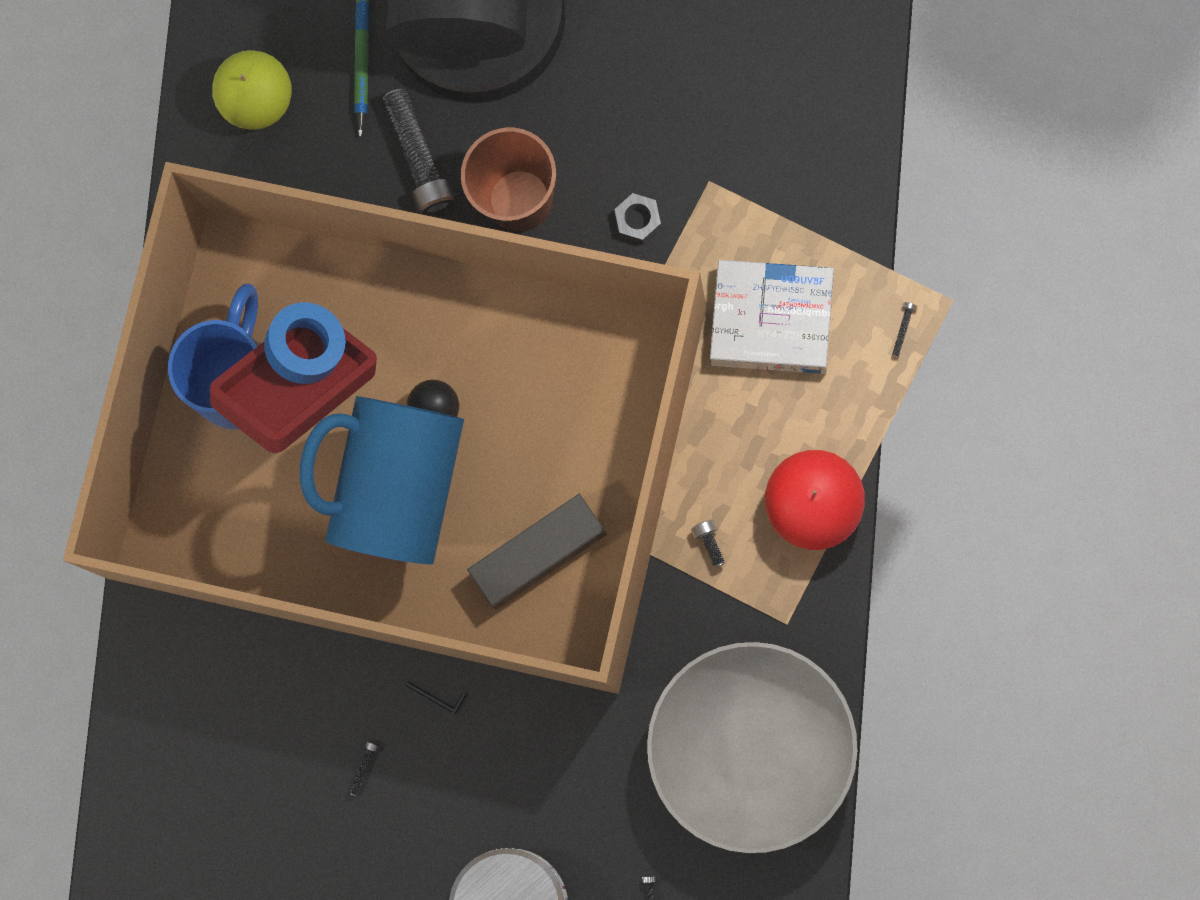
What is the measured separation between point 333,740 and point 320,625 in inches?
3.44

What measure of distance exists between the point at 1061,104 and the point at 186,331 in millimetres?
1061

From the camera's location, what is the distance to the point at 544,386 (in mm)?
1996

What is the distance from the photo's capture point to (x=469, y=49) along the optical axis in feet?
6.37

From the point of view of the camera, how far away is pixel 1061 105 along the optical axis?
8.636 feet

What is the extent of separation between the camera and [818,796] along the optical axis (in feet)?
6.29

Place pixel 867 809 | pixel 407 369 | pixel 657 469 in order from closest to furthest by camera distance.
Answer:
pixel 657 469, pixel 407 369, pixel 867 809

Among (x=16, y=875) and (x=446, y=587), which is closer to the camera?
(x=446, y=587)

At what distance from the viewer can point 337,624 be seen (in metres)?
1.89

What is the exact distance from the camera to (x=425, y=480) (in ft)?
6.20

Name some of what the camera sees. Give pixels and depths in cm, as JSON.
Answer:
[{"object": "cup", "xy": [510, 178], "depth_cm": 202.4}]

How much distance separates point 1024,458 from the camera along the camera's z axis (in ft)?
8.46

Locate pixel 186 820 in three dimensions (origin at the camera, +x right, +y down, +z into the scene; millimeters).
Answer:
(-309, 277, 1971)

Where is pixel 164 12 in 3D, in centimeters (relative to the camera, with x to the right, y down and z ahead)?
(-45.0, -45.2, 272.3)

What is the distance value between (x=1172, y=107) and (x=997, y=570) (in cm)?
49.7

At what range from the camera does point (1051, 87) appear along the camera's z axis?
8.648 feet

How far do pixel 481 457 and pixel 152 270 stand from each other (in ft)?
0.92

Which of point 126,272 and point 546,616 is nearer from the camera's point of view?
point 546,616
